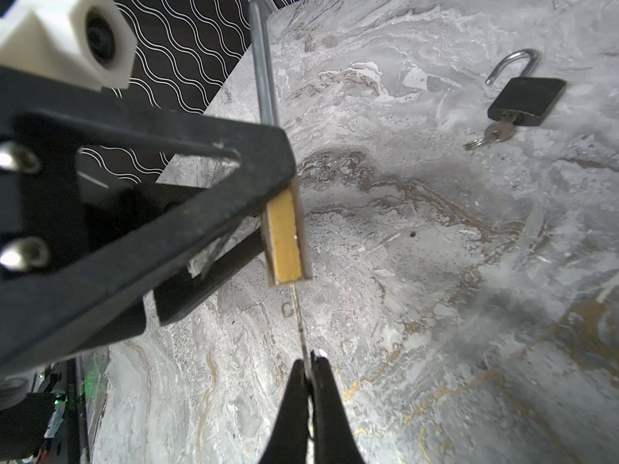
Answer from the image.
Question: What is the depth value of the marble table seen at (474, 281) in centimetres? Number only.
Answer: 15.3

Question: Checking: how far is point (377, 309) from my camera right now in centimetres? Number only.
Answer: 17.8

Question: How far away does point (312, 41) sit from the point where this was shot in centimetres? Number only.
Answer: 40.6

